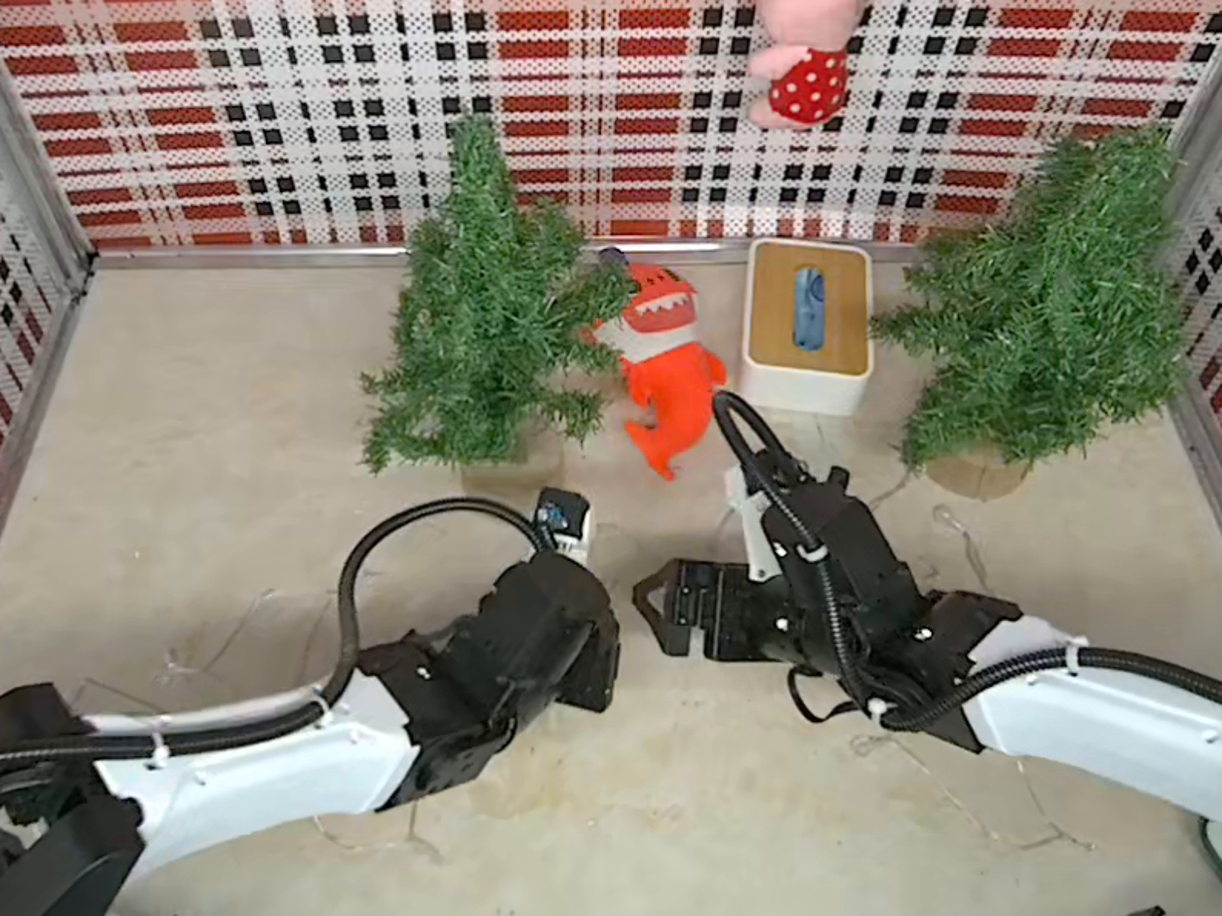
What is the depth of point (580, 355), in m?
0.840
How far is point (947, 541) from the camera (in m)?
1.004
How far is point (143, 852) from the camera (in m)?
0.443
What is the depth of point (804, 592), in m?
0.689
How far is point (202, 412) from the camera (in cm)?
109.8
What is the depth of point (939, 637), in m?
0.645
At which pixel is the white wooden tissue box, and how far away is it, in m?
(809, 346), 1.089 m
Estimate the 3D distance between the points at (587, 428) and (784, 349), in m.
0.299
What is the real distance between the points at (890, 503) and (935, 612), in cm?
36.9
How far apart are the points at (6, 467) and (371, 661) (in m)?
0.680
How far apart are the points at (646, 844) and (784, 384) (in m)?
0.440
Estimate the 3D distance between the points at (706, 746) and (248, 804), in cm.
47.9
